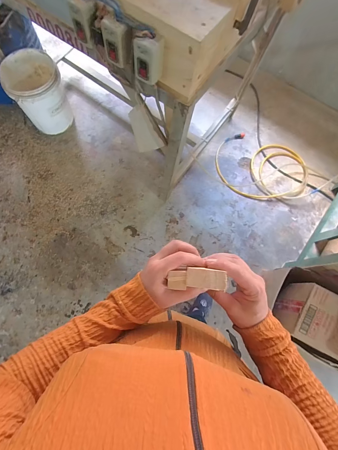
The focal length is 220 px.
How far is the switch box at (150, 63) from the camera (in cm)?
56.4
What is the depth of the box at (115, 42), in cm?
58.1
